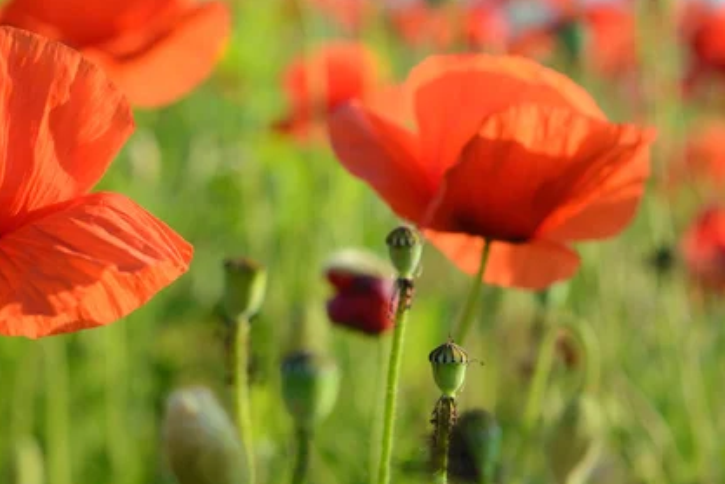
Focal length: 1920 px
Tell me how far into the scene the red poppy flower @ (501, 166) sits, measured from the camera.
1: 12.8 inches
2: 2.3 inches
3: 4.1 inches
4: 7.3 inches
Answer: 1: 12.8 inches
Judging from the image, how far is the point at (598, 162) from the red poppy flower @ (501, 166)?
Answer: 0.7 inches
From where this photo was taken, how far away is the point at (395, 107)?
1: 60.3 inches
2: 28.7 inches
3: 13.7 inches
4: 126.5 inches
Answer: 3: 13.7 inches
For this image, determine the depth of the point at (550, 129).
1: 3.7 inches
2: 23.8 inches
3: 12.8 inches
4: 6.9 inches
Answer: 3: 12.8 inches
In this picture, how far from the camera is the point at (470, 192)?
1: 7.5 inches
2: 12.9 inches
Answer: 2: 12.9 inches
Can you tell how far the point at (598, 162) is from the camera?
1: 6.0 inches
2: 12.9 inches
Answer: 2: 12.9 inches
